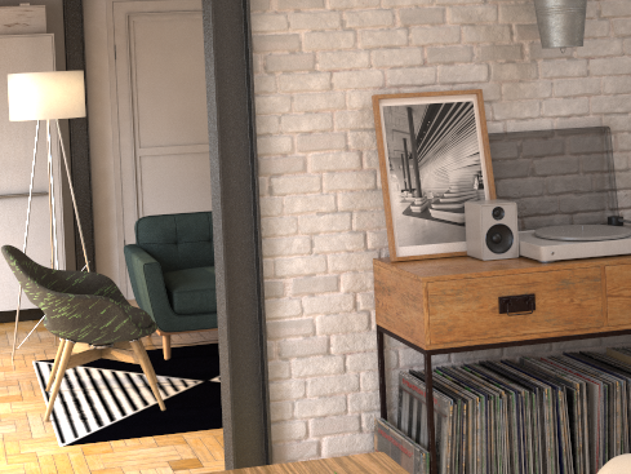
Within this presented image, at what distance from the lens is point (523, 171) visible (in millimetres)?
4276

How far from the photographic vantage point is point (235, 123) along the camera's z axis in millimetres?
3898

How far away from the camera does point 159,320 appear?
6.69m

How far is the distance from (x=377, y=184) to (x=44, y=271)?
257 cm

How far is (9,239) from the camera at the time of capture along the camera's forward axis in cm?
779

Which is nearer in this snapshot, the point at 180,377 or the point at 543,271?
the point at 543,271

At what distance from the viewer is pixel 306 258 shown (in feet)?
13.4

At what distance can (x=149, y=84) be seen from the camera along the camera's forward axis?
8.53 metres

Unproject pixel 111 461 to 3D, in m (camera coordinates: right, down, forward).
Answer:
(-0.88, 0.96, 5.02)

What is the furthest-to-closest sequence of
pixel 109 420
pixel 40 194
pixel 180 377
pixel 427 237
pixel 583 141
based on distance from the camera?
pixel 40 194, pixel 180 377, pixel 109 420, pixel 583 141, pixel 427 237

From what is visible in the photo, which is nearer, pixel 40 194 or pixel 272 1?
pixel 272 1

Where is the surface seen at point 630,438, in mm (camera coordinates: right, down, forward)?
(1027, 650, 4032)

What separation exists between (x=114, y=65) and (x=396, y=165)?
15.8ft

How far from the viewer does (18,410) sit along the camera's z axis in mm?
5824

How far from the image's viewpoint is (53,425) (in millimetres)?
5554

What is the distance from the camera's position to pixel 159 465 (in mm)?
4966

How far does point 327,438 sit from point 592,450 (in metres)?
0.88

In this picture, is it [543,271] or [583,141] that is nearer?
[543,271]

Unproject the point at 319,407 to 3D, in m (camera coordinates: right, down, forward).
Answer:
(0.01, 0.59, 4.16)

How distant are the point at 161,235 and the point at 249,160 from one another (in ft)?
11.1

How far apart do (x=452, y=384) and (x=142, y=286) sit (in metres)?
3.15

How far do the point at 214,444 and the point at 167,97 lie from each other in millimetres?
3955

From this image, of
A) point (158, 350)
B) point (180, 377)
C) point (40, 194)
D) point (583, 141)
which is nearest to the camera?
point (583, 141)
